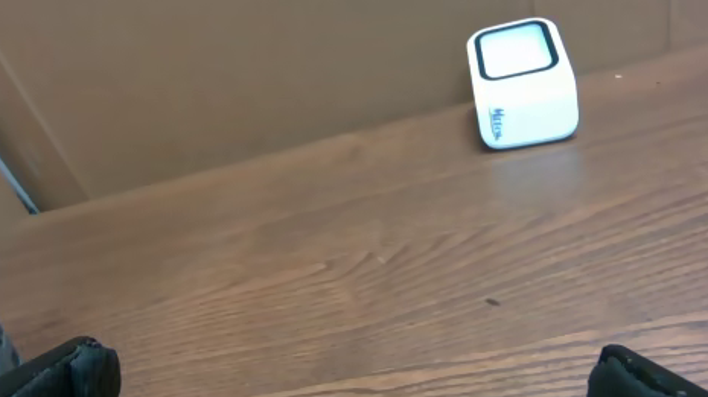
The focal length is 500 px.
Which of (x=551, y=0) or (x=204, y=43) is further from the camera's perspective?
(x=204, y=43)

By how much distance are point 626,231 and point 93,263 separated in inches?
19.73

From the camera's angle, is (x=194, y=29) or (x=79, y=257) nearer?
(x=79, y=257)

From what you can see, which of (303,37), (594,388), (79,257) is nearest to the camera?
(594,388)

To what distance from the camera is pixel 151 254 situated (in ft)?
1.657

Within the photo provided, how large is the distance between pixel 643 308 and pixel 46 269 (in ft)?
1.865

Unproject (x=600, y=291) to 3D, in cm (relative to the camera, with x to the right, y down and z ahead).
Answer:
(15.4, 5.8, 30.9)

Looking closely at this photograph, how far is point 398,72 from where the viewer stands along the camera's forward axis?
0.607 meters

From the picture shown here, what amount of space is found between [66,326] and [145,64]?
1.123 ft

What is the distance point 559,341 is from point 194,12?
528 mm

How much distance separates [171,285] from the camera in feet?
1.463

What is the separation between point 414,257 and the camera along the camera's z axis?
0.385m

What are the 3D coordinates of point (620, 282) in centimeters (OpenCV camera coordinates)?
(16.7, 5.2, 31.0)

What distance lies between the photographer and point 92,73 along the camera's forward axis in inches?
25.09

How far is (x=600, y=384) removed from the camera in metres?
0.094

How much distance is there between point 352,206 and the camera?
474 millimetres

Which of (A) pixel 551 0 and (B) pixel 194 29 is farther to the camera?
(B) pixel 194 29

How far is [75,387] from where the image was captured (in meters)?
0.086

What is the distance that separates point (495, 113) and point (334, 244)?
0.638ft

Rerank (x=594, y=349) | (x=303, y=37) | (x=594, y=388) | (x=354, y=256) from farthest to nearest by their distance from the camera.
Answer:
(x=303, y=37) > (x=354, y=256) > (x=594, y=349) > (x=594, y=388)

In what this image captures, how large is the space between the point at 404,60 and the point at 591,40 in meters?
0.217

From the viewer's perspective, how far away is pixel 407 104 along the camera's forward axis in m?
0.628

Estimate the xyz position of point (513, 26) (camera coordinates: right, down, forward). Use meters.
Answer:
(0.166, -0.178, 0.511)
